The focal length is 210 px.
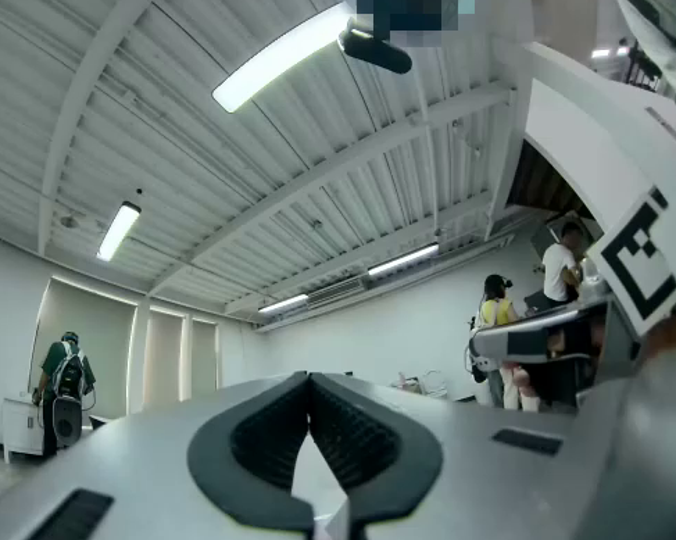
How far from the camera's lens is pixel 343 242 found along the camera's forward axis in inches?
129.18

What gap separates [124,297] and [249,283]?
7.778ft

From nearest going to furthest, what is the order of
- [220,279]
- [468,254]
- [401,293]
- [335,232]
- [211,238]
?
[211,238] < [335,232] < [220,279] < [468,254] < [401,293]

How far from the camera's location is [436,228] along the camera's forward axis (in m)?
2.927

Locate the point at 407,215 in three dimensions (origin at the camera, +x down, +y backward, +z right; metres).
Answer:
(-0.802, -3.069, 1.046)

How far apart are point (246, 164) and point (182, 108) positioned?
0.742 m

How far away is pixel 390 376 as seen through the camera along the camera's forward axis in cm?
410.9

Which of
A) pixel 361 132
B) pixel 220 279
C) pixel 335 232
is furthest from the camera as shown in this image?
pixel 220 279

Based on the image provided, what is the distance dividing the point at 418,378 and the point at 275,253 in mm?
3635

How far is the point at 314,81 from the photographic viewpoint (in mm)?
1266

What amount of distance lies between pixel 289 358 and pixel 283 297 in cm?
188.1

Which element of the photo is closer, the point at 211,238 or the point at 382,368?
the point at 211,238

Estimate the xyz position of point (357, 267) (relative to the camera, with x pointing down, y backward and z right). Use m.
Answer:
(-0.055, -4.159, 0.385)

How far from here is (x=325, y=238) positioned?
121.55 inches

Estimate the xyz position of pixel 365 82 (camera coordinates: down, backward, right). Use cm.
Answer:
(-149.6, -136.3, 27.2)

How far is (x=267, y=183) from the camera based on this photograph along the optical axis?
6.517 feet

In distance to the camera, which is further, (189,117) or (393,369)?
(393,369)

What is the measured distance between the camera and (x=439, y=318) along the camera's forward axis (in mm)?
4131

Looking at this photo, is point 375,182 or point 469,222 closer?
point 375,182

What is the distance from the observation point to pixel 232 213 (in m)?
2.188

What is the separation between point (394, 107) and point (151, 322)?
193.95 inches

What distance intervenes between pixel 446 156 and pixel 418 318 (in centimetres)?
314.7

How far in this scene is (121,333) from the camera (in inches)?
93.55
